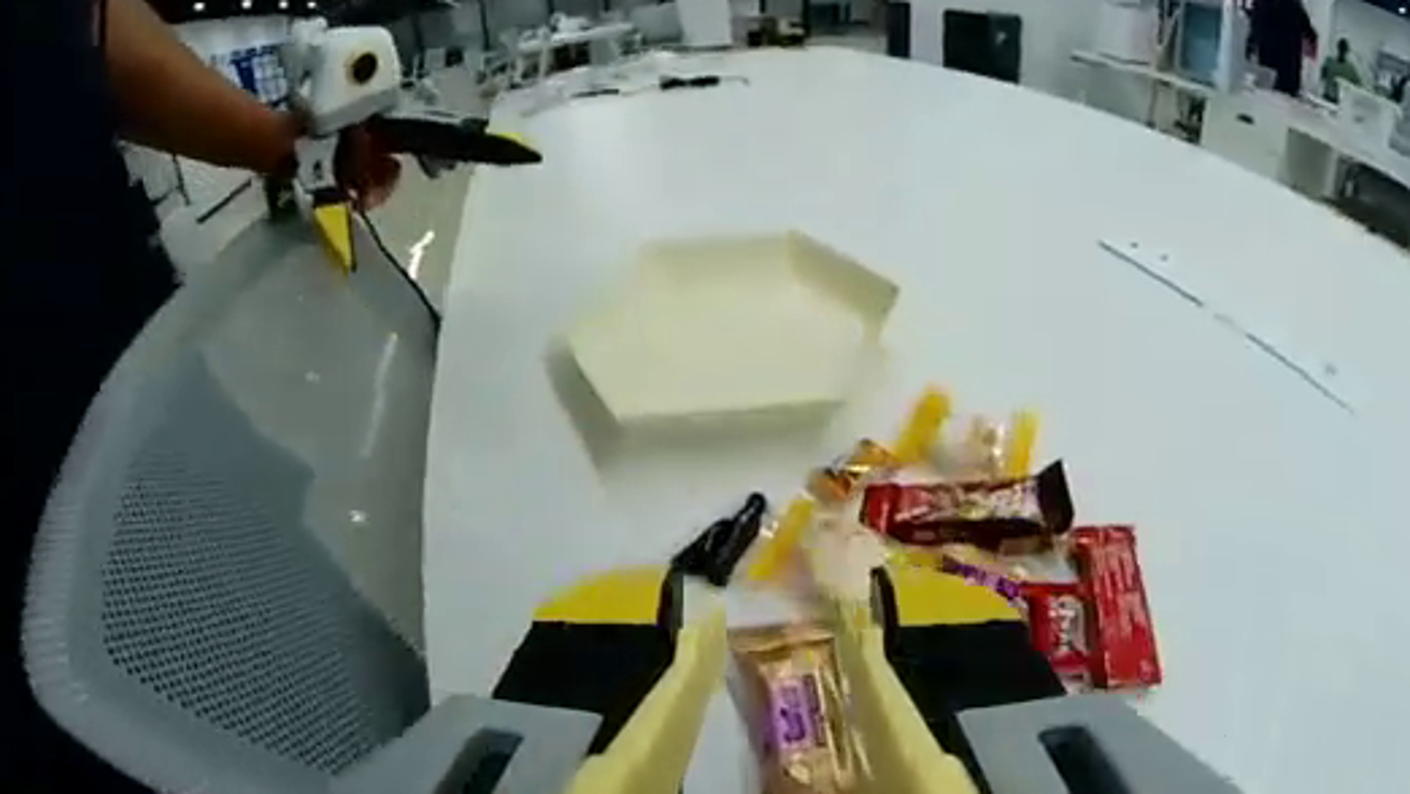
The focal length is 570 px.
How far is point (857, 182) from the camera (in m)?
0.63
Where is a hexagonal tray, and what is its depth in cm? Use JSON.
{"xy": [725, 325], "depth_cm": 38.7}
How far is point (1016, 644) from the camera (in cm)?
7.3
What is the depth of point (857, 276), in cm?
39.0
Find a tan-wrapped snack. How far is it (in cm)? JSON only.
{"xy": [798, 730], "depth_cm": 15.2}
